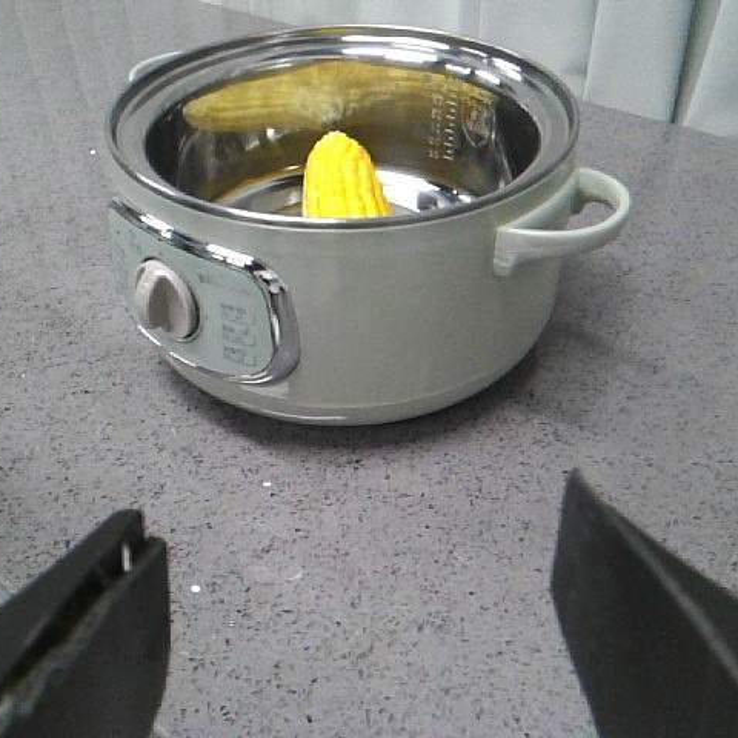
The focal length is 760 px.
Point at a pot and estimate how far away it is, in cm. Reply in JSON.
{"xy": [331, 322], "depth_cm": 33.4}
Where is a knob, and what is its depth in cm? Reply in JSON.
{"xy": [163, 299], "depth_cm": 35.1}
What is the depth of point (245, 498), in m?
0.37
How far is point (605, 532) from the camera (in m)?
0.10
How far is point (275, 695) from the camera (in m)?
0.30
